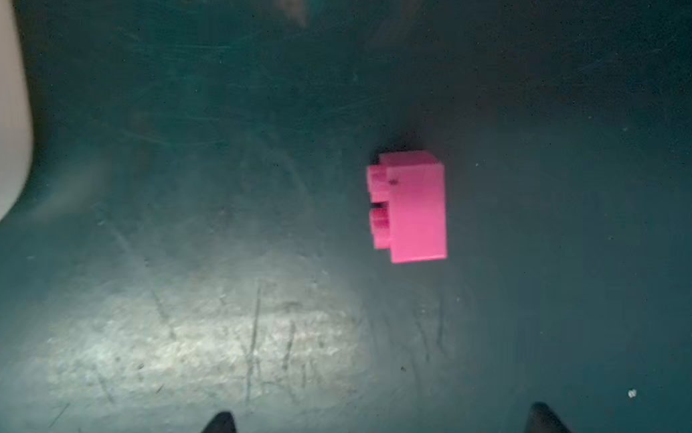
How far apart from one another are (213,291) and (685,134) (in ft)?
0.679

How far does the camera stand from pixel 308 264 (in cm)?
18.9

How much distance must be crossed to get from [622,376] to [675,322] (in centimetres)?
3.3

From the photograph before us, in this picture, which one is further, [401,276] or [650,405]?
[650,405]

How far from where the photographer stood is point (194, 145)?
0.572 feet

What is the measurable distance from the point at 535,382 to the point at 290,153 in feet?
0.479

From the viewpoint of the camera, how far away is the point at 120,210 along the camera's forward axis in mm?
180

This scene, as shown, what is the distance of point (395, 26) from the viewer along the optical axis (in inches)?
6.56

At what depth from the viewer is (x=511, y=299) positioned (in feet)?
0.643

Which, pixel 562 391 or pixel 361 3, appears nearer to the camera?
pixel 361 3

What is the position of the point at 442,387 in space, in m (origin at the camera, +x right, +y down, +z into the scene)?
(0.044, 0.070, 0.205)

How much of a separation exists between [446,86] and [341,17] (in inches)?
1.87

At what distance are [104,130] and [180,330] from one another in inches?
3.14

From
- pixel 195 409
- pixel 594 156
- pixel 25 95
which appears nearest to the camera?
pixel 25 95

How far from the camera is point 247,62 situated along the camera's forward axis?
0.548ft

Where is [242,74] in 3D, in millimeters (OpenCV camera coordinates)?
(-38, -51, 168)

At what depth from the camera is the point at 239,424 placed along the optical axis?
0.206m

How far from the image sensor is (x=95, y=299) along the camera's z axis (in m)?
0.189

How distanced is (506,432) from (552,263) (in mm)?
78

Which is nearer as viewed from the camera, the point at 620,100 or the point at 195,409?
the point at 620,100

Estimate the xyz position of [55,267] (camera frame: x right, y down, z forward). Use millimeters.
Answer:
(-113, 18, 185)

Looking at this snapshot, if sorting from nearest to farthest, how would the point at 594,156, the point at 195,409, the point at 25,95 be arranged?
1. the point at 25,95
2. the point at 594,156
3. the point at 195,409

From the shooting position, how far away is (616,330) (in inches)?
7.92
